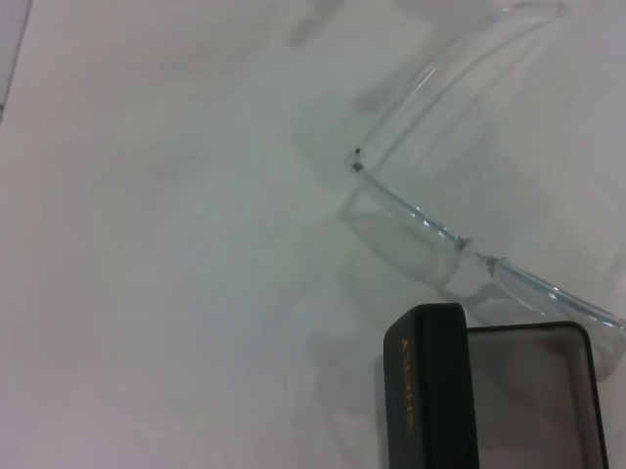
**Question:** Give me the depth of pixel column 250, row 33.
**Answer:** 38.9 cm

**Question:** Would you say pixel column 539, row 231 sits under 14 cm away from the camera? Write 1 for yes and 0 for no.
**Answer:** 0

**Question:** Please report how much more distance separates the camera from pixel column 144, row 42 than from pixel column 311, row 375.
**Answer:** 8.9 cm

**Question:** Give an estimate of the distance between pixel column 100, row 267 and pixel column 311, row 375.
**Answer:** 14.7 cm

